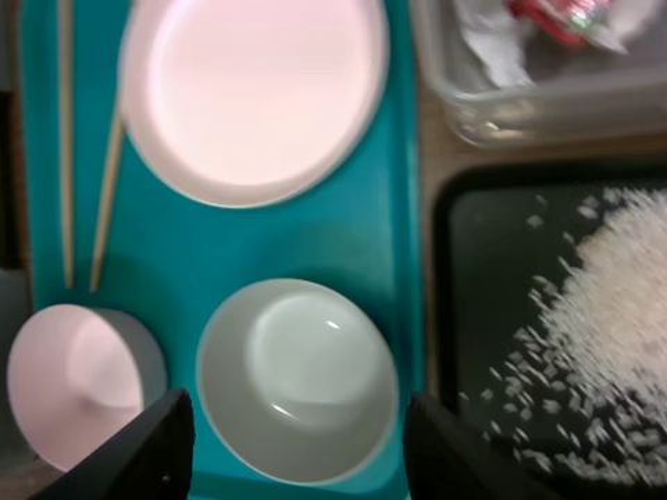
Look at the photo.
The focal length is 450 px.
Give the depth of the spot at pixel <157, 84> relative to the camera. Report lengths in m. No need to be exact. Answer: The depth is 0.31 m.
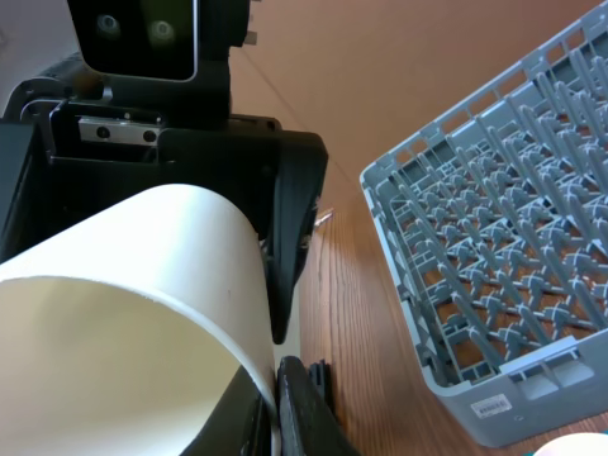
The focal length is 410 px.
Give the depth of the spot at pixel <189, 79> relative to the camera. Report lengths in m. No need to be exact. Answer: The depth is 0.16 m.
